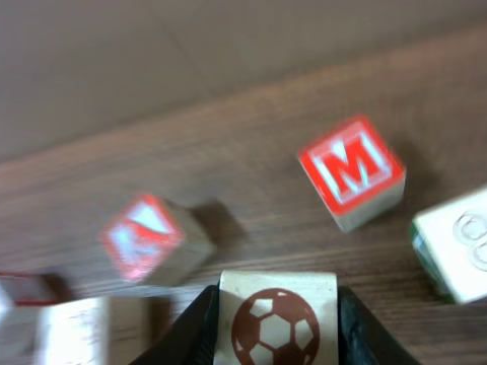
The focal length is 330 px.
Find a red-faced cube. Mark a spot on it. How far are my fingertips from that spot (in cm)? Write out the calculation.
Where the fingertips would meet: at (277, 302), depth: about 9.5 cm
Red-faced cube: at (158, 244), depth: about 13.6 cm
Forward = object depth - fingertip depth = 13.6 - 9.5 = 4.1 cm
Right of the fingertips: about -5.0 cm
Down from the fingertips: about -0.9 cm
Distance = sqrt(forward^2 + right^2 + down^2) = sqrt(4.1^2 + (-5.0)^2 + (-0.9)^2) = 6.5 cm
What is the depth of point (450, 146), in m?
0.14
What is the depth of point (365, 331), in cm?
6.7
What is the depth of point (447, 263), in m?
0.10
